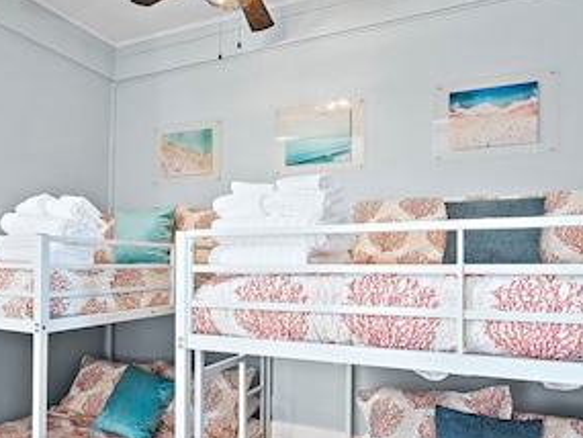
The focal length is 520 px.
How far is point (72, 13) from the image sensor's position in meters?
3.38

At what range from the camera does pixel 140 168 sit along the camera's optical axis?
3.76m

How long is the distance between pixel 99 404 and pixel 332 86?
2.39 m

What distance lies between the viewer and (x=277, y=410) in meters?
3.19

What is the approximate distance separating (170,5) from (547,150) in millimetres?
2343

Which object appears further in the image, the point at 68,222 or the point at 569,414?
the point at 569,414

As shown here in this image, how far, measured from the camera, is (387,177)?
3.10 metres

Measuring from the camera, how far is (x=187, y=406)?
1.37 metres

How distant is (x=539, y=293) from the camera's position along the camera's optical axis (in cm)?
114

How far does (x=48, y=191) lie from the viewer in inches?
128

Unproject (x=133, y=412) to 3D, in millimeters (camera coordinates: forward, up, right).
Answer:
(2718, -1081, -887)

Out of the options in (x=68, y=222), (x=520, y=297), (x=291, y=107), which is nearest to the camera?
(x=520, y=297)

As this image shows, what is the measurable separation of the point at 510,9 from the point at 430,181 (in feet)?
3.10

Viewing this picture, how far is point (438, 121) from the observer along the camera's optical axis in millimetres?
2997

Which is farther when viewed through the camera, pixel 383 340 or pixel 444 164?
pixel 444 164

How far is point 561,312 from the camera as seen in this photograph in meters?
1.12

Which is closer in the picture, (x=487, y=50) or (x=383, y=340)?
(x=383, y=340)

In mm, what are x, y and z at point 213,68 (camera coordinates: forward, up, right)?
(3571, 1005, -554)

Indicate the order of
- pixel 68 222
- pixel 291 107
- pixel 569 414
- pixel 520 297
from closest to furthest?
1. pixel 520 297
2. pixel 68 222
3. pixel 569 414
4. pixel 291 107

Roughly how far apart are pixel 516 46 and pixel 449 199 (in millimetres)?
875

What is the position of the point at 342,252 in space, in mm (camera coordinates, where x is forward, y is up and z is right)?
(1805, -123, 162)

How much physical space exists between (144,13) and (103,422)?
2579 millimetres

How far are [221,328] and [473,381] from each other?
190 cm
